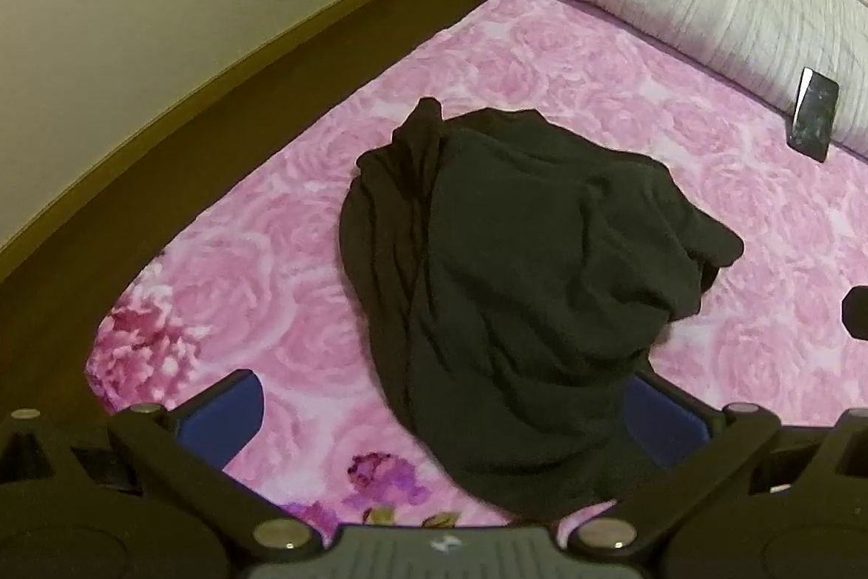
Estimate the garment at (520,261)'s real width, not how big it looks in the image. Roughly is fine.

about 12 in

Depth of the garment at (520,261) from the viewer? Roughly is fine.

about 18 in

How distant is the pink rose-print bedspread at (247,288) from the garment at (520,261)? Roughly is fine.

about 10 in

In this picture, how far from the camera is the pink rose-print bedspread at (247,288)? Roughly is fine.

about 19 in

